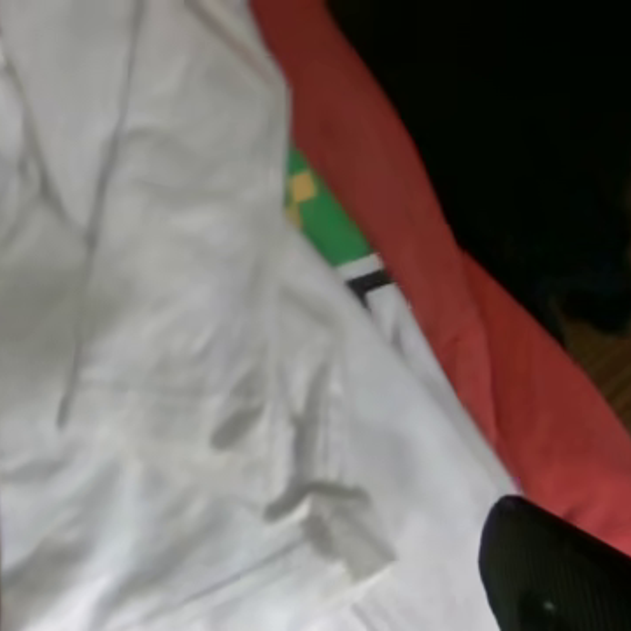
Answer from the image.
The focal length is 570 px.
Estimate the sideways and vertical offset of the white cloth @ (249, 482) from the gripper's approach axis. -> Right 0.2 inches and down 2.4 inches
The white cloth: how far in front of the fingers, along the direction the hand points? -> Roughly 3.1 inches
